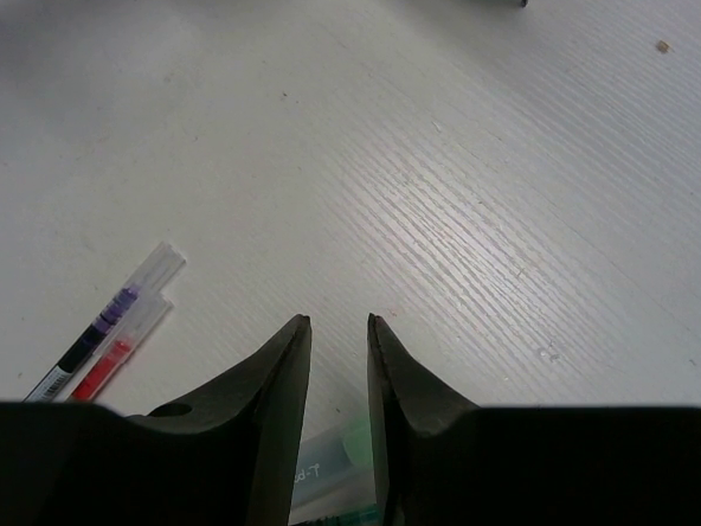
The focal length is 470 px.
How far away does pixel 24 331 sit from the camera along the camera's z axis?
253 millimetres

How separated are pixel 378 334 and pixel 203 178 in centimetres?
16.5

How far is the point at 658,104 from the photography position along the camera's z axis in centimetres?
21.6

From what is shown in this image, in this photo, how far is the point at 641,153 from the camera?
21.4 centimetres

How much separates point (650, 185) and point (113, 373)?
28.0 cm

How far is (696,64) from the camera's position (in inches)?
8.52

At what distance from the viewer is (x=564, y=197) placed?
21.6 centimetres

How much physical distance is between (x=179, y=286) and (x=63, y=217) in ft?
0.274

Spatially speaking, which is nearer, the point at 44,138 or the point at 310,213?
the point at 310,213

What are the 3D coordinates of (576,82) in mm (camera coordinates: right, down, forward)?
(110, -88, 225)

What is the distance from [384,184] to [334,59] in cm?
7.5

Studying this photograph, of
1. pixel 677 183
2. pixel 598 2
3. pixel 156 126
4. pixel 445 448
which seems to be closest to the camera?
pixel 445 448

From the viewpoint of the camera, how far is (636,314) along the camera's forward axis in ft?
0.664

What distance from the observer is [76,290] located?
252 millimetres

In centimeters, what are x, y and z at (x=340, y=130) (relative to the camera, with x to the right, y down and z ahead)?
(-0.5, -6.8, 24.1)

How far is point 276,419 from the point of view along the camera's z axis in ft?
0.308

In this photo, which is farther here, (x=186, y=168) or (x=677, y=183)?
(x=186, y=168)

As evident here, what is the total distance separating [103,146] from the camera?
0.866 ft

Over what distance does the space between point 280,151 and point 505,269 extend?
0.422 feet

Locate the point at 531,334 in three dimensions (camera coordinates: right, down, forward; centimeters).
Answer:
(8.2, 3.3, 20.9)

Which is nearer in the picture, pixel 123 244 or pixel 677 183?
pixel 677 183

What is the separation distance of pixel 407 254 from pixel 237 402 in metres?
0.155

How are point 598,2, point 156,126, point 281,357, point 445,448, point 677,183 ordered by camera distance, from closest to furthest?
1. point 445,448
2. point 281,357
3. point 677,183
4. point 598,2
5. point 156,126
